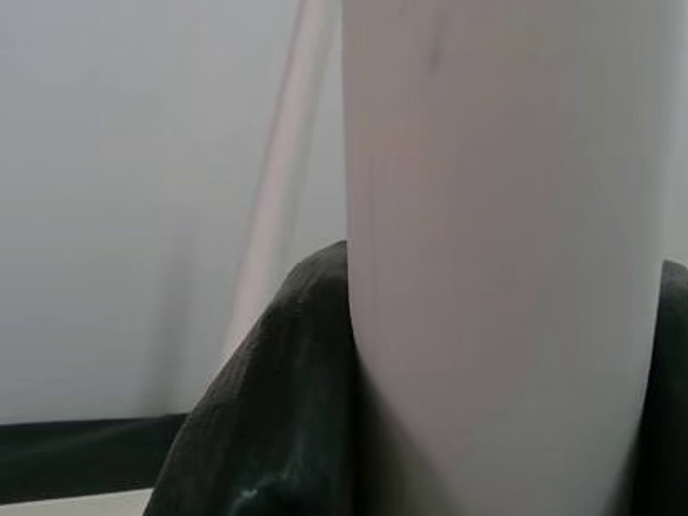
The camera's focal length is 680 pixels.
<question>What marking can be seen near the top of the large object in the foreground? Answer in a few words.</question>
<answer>A faint dark smudge</answer>
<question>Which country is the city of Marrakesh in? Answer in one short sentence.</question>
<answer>Marrakesh is in Morocco.</answer>
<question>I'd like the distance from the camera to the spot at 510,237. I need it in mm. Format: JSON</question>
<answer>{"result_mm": 55}</answer>
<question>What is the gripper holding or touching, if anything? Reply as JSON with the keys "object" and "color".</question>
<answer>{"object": "smooth, rounded object", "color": "white"}</answer>
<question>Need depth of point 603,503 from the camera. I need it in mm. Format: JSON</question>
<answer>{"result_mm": 63}</answer>
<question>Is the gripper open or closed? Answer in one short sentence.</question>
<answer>The gripper's dark fingers are partly open, with something between them.</answer>
